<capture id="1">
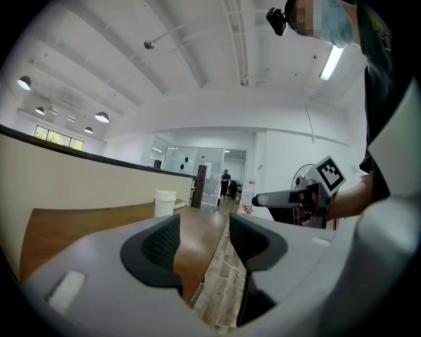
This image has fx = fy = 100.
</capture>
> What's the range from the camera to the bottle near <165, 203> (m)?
0.36
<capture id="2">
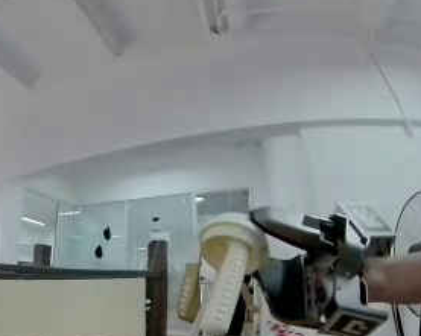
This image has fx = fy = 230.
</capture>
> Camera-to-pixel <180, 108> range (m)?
2.27
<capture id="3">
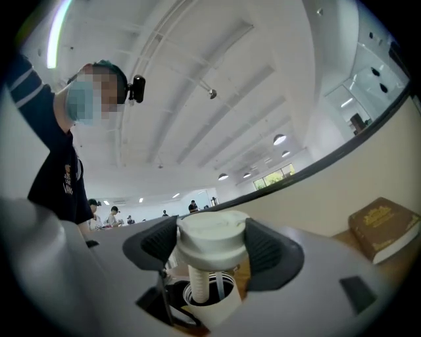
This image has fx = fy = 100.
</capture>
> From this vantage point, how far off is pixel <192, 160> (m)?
5.32
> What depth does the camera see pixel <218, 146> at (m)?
4.86
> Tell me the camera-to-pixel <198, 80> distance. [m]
1.88
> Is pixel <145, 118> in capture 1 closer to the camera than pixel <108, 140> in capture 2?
No
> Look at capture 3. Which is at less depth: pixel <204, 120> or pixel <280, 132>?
pixel <204, 120>
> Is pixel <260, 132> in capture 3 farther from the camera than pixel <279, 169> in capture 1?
Yes
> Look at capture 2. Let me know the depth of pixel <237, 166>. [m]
4.15
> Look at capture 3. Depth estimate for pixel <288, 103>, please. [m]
2.93
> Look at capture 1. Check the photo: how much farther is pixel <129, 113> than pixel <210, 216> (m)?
2.88
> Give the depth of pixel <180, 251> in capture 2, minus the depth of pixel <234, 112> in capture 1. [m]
1.57
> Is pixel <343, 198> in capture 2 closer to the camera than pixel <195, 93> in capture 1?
Yes
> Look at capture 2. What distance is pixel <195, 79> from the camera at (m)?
2.42
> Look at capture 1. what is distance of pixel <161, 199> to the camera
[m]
0.35
